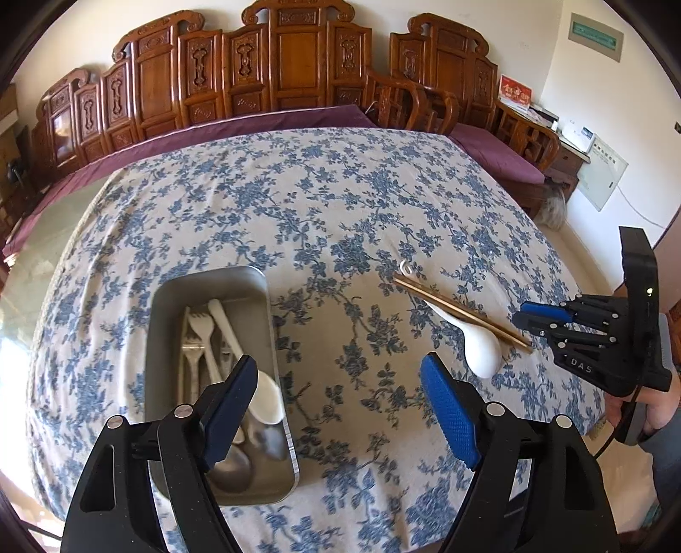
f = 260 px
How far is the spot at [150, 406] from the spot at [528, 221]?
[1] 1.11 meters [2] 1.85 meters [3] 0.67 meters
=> [3]
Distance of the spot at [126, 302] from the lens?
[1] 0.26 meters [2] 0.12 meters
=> [1]
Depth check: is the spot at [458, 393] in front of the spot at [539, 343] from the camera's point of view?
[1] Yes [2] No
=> [1]
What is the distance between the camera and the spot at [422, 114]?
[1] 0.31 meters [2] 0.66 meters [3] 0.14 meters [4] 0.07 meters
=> [2]
